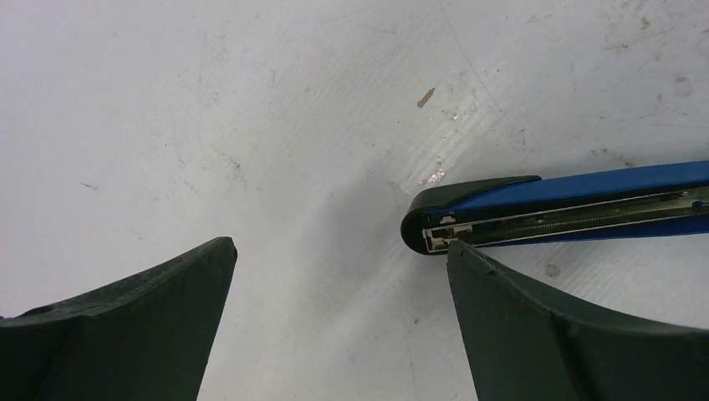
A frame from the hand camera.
Am I, at my fingertips, closer than 9 centimetres to the blue stapler near (639, 200)?
(A) Yes (B) No
=> B
